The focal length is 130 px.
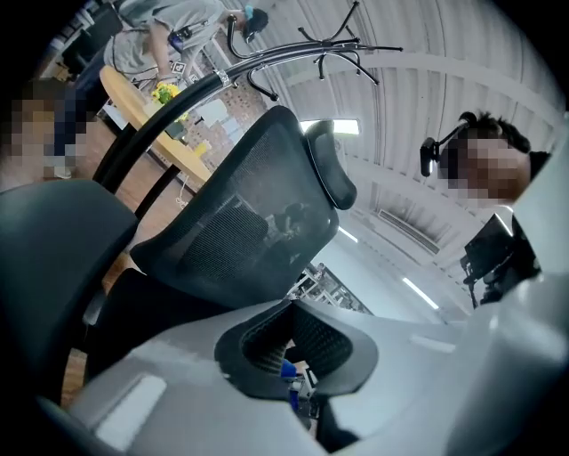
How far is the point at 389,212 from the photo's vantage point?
6.935 ft

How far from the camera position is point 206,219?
23.5 cm

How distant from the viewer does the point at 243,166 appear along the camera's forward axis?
250 millimetres

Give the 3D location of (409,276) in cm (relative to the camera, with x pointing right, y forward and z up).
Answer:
(272.6, 229.3, -101.6)

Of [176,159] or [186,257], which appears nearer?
[186,257]

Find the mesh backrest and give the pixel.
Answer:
[239, 223]

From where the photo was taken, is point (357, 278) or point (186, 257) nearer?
point (186, 257)

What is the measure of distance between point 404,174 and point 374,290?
8.846 ft

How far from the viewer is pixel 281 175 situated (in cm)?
31.7

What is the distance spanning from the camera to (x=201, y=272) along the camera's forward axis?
10.83 inches

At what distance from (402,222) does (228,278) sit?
2.652 m

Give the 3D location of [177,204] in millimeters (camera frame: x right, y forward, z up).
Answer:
(-1377, 1410, 333)

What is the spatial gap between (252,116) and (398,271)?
4455 mm

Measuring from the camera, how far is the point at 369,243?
3012mm

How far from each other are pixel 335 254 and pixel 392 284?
168.5 centimetres

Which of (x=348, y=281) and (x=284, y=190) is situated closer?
(x=284, y=190)

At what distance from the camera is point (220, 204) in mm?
245

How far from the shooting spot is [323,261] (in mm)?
3420
